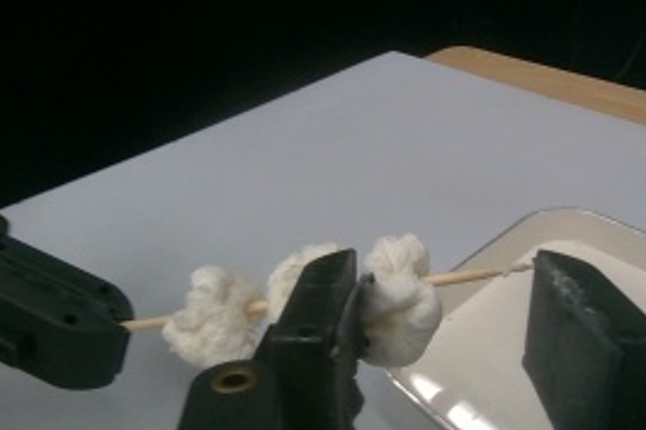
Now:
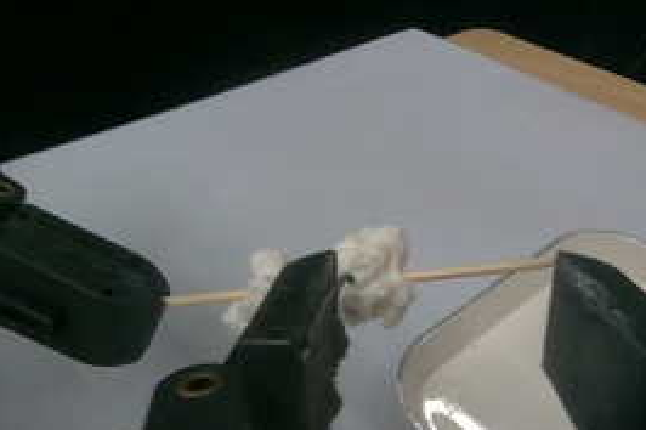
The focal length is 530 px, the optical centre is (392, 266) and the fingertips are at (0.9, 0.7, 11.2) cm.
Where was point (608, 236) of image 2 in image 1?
[569, 212]
